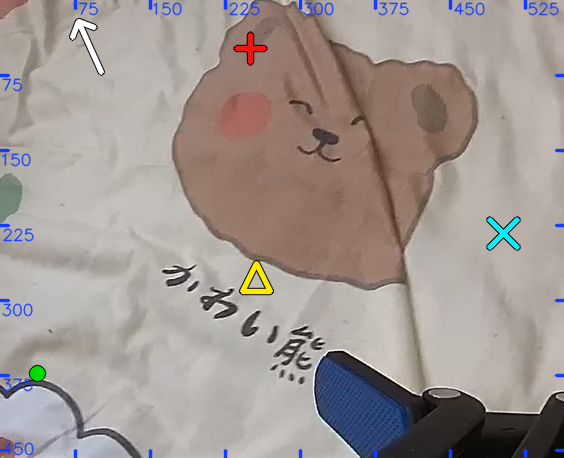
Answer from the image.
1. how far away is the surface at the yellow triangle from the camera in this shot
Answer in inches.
I'd say 11.8in.
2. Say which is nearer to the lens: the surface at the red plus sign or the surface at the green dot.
Pretty sure it's the surface at the green dot.
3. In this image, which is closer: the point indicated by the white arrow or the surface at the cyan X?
The surface at the cyan X is nearer the lens.
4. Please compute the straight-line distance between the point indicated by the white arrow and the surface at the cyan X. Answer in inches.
~16.1in
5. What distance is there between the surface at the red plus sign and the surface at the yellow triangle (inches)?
Estimated: 6.9in.
